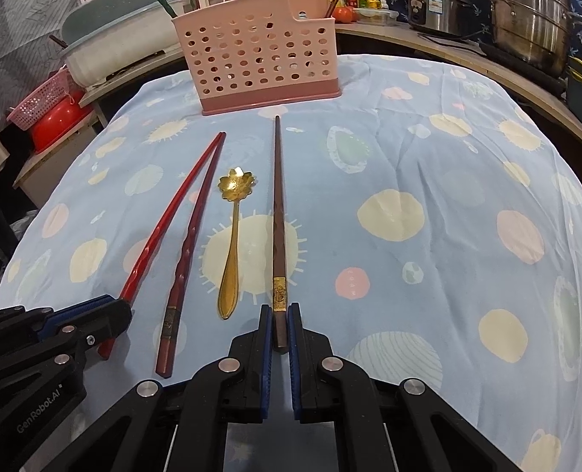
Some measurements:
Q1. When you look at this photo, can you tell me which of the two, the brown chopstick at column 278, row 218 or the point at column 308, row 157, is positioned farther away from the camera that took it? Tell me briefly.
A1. That's the point at column 308, row 157.

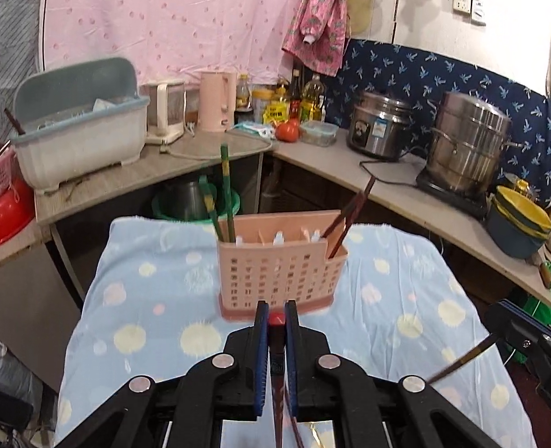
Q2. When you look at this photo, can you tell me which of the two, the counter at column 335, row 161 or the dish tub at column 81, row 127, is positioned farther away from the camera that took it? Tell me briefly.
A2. That's the counter.

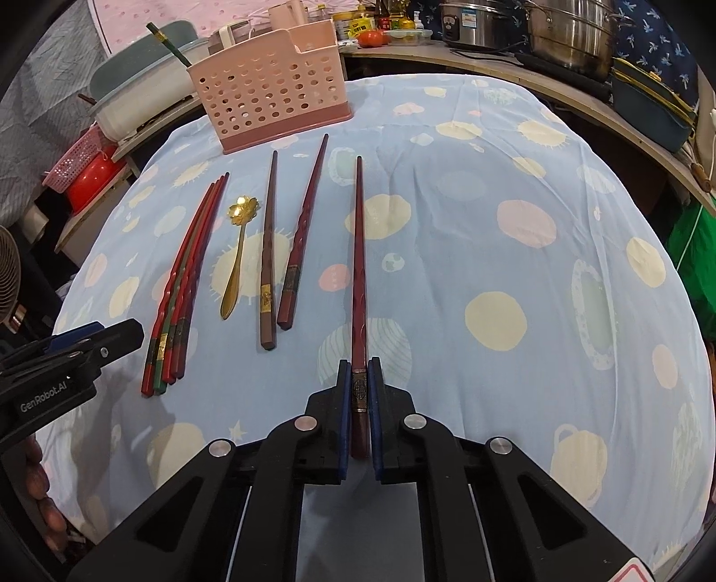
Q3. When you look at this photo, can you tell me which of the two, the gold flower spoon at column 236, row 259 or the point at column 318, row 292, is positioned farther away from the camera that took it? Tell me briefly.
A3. That's the gold flower spoon at column 236, row 259.

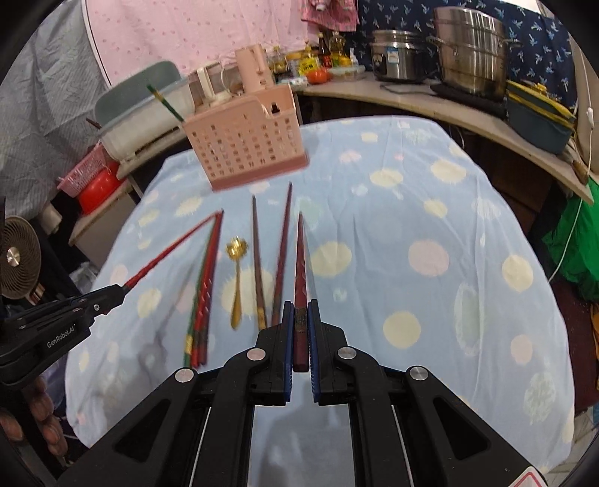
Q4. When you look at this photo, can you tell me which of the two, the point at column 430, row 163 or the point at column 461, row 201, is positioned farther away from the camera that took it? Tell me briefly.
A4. That's the point at column 430, row 163.

